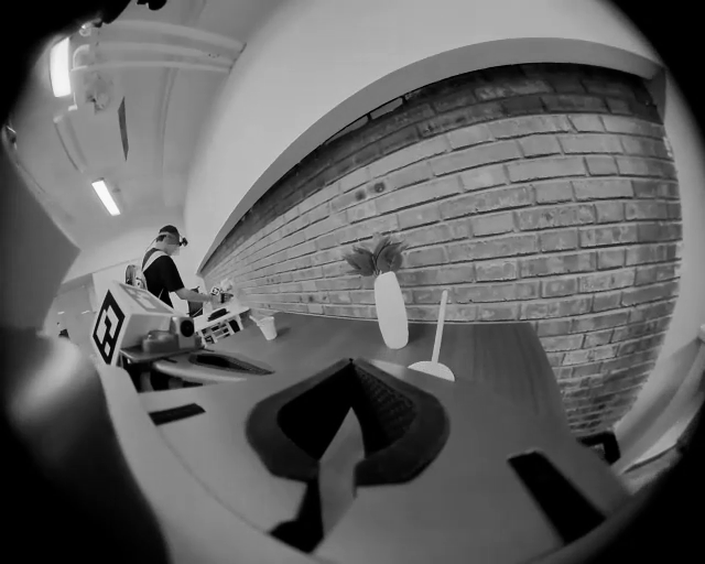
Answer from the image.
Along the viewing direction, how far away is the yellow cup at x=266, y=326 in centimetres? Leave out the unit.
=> 62.4
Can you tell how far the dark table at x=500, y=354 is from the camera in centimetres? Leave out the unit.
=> 27.2
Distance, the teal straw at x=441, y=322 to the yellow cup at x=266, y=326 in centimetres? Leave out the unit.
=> 63.9
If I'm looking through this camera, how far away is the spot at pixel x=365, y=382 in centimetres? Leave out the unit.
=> 9.1
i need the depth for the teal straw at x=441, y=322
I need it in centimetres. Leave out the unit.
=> 24.7
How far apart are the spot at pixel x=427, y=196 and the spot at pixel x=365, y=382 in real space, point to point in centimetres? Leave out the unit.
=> 46.8
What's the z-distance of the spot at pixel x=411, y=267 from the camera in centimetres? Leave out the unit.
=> 48.8
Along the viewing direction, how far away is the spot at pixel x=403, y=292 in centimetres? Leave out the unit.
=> 52.3
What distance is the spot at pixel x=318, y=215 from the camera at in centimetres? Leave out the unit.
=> 63.7
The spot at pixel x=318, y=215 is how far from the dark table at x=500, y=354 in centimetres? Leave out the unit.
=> 72.1
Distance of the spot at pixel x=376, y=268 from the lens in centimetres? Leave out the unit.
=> 39.7
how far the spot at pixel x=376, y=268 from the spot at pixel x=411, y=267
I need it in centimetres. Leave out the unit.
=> 15.2
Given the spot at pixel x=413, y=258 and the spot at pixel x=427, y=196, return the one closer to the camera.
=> spot at pixel x=427, y=196
